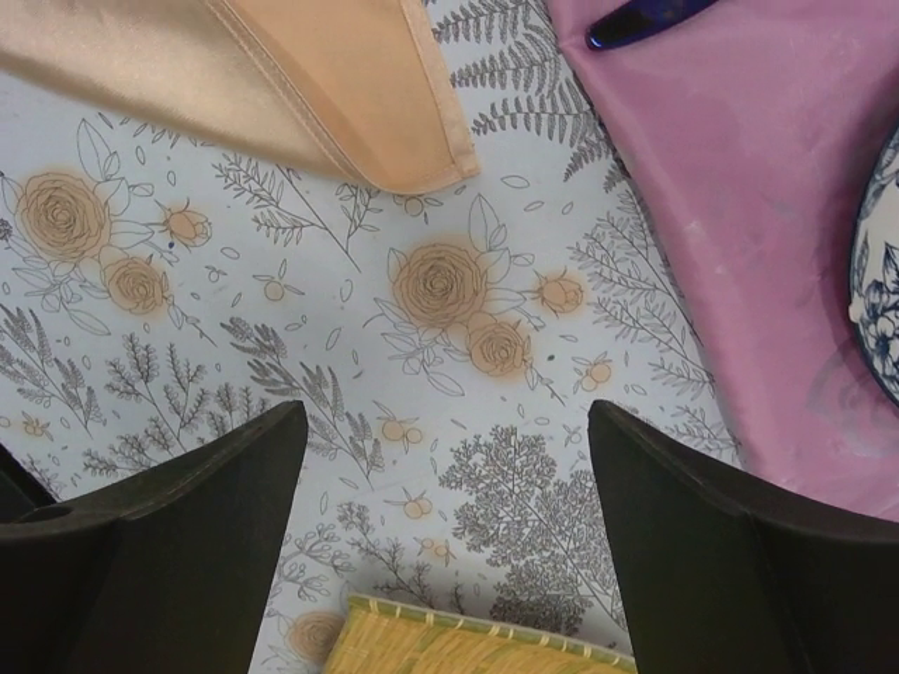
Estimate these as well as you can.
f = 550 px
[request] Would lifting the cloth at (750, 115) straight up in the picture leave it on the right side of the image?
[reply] Yes
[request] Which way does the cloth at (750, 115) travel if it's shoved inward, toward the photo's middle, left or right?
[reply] Left
